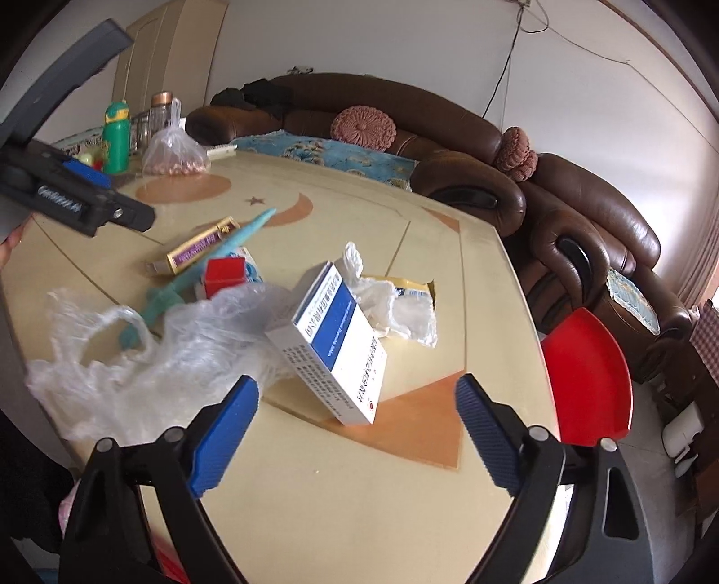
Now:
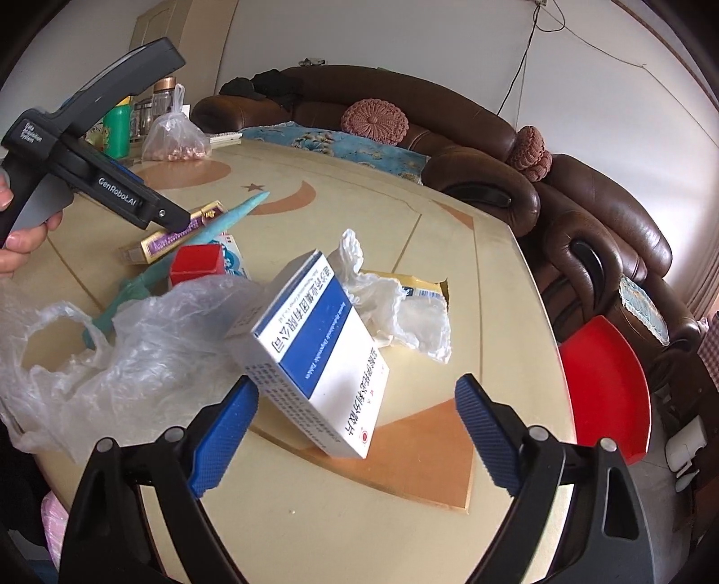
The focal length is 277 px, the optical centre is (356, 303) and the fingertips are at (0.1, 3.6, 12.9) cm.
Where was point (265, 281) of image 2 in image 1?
[288, 286]
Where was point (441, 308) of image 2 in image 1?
[427, 304]
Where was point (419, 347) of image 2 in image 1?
[410, 336]
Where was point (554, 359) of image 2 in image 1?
[533, 348]
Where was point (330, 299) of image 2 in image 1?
[341, 298]
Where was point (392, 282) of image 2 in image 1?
[387, 284]
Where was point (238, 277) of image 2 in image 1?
[264, 284]
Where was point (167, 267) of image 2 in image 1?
[196, 277]
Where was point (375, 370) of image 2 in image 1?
[376, 354]
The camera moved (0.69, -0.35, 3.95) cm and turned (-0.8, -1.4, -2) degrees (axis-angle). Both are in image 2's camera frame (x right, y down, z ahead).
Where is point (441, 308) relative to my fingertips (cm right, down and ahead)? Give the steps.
Same point in image 1: (427, 304)
Lens distortion: small
Corrected for the turn = (427, 304) rotated by (0.8, 1.4, 2) degrees = (434, 303)
Disparity in x = 434 − 441 = -7 px, too small to triangulate
Depth by eye ≈ 17.8 cm
Right of the camera = (x − centre x) × depth ÷ focal length = (441 − 356) × 17.8 ÷ 277 = 5.5 cm
Down from the camera = (y − centre y) × depth ÷ focal length = (308 − 303) × 17.8 ÷ 277 = 0.3 cm
From the fingertips = (right, down, depth) − fingertips = (5.5, 0.3, 17.8) − (0.1, 3.6, 12.9) = (5.4, -3.3, 4.9) cm
Would closing now pinch that exact spot? no
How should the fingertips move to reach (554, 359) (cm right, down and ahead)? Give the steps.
Same point in image 1: (533, 348)
Lens distortion: too large to triangulate
Depth by eye ≈ 23.9 cm
Right of the camera ≈ 21.5 cm
Down from the camera ≈ 6.0 cm
From the fingertips = (right, down, depth) − fingertips = (21.5, 6.0, 23.9) − (0.1, 3.6, 12.9) = (21.4, 2.4, 11.0) cm
Would closing now pinch that exact spot? no
